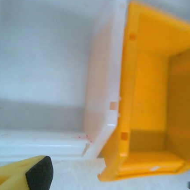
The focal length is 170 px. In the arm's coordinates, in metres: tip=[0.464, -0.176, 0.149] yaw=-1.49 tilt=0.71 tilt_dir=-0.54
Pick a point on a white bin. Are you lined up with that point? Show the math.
White bin: pixel (102, 73)
Where the gripper would land if lowered vertically: (84, 145)
Gap right in the image ≈ 0.011 m
Gap up in the image ≈ 0.066 m
Image right, in the arm's axes = (cos(yaw), sin(yaw)) = (cos(-1.49), sin(-1.49)) = (0.081, -0.997)
Image up, in the arm's axes = (-sin(yaw), cos(yaw)) = (0.997, 0.081)
Move = gap right × image right + gap up × image up = 0.011 × (0.081, -0.997) + 0.066 × (0.997, 0.081) = (0.067, -0.006) m
Goal = tip + move = (0.464, -0.176) + (0.067, -0.006) = (0.531, -0.182) m
Distance to move = √(0.067² + (-0.006)²) = 0.067 m
Lined up (within 0.02 m)? 0.067 ≥ 0.02, so no
